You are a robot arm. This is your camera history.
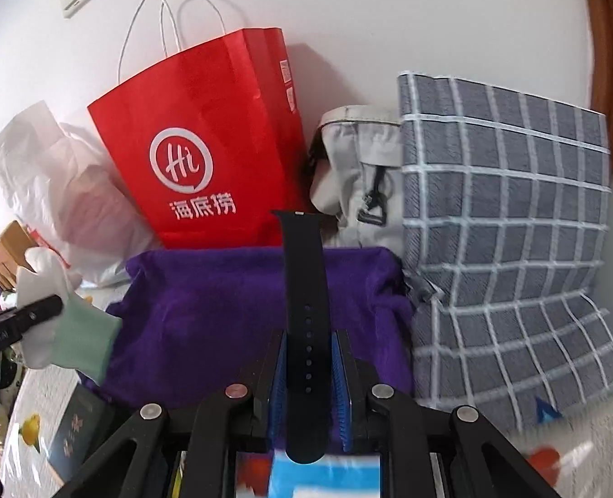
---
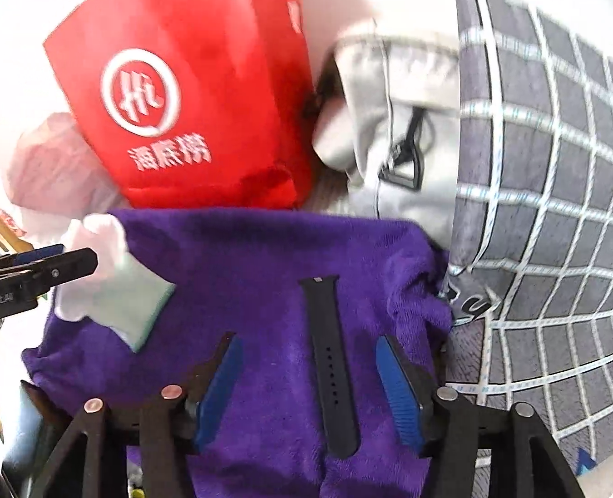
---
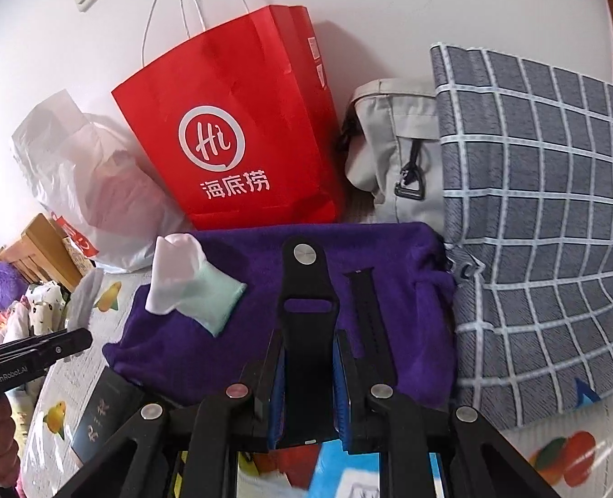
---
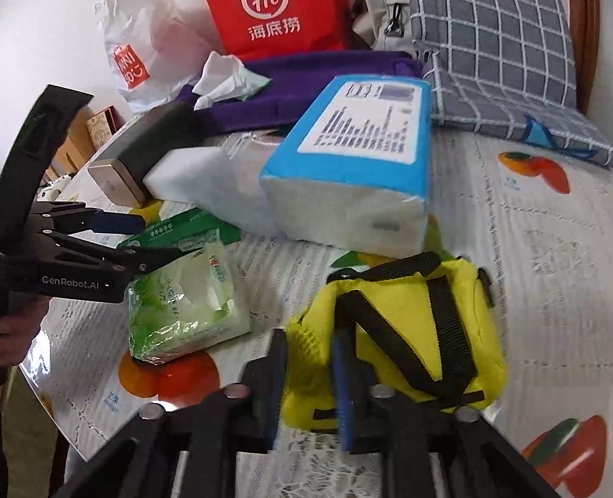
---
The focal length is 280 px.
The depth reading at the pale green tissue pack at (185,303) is 13.8 cm.
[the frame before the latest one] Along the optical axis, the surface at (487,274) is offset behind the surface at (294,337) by 10.4 cm.
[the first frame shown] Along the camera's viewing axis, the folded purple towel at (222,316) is 30.8 cm out.
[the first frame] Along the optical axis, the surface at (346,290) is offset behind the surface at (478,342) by 9.1 cm.
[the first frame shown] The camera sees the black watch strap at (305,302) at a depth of 12.4 cm.
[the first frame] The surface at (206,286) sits 34.4 cm from the camera.
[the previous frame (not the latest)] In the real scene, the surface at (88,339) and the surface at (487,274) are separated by 35.6 cm, point to point.
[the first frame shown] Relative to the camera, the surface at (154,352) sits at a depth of 28.2 cm.
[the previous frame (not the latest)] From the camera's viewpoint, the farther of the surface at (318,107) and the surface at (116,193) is the surface at (116,193).
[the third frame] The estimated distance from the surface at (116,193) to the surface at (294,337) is 37.0 cm.
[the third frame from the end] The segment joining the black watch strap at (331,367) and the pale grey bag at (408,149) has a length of 16.1 cm.
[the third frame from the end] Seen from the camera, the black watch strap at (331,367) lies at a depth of 17.5 cm.
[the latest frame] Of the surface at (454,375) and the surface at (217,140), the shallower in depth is the surface at (454,375).
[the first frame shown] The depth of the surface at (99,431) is 15.9 cm.
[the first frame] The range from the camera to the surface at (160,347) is 28.6 cm.
